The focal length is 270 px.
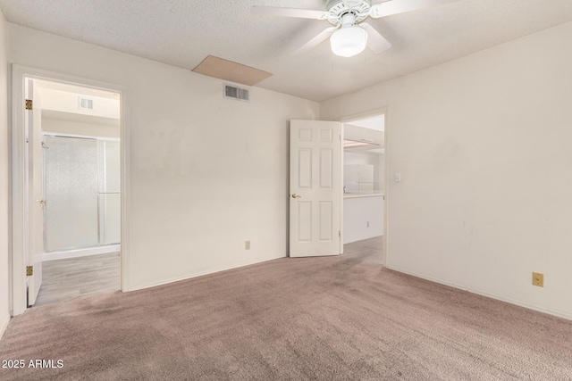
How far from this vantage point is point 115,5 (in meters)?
2.00

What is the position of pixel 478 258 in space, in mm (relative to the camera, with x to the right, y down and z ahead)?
(1956, 690, 2723)

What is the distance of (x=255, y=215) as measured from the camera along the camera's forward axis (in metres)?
3.78

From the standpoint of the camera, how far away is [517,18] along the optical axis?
2135 mm

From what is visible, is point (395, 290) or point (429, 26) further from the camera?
point (395, 290)

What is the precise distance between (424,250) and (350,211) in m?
2.00

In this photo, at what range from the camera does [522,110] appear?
2.44 meters

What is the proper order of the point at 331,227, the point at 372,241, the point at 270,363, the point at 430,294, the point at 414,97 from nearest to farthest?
the point at 270,363 < the point at 430,294 < the point at 414,97 < the point at 331,227 < the point at 372,241

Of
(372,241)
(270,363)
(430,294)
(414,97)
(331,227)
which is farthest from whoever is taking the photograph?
(372,241)

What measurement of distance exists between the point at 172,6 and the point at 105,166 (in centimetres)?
371

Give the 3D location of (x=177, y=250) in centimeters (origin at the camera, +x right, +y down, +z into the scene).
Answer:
(-126, 69, 310)

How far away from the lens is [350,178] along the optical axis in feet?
24.7

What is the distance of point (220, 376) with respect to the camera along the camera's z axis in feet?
5.14

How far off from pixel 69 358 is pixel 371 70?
3.75 m

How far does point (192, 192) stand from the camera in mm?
3193

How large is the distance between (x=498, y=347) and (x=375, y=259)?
7.00 feet

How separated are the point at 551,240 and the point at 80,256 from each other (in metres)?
5.91

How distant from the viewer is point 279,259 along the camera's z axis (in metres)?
3.98

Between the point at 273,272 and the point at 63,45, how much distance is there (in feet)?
10.4

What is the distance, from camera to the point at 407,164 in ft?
10.8

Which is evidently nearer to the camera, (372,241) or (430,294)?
(430,294)

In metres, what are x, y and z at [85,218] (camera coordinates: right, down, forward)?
(-3.37, 0.47, 4.51)

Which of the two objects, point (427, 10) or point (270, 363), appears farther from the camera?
point (427, 10)
